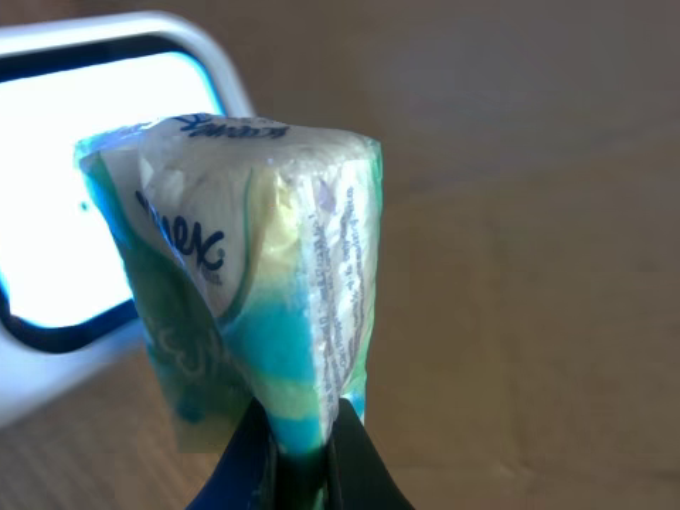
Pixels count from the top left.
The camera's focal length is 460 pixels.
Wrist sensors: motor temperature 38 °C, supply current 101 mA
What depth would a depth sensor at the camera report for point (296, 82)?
Around 20.3 cm.
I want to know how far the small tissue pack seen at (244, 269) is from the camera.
6.9 cm.
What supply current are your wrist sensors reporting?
101 mA
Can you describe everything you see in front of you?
A colorful plastic pack with dark blue lettering is in the foreground, pinched between two dark gripper tips. Behind it on the left is a white, rounded object with a black-edged, brightly glowing area. The rest of the background is a blurry brown surface.
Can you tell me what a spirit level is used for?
It is used to check whether a surface is perfectly horizontal or vertical.
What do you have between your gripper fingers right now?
I'm holding a crinkled plastic tissue pack in white, teal and green.
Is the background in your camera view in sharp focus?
No, the background is noticeably blurred.
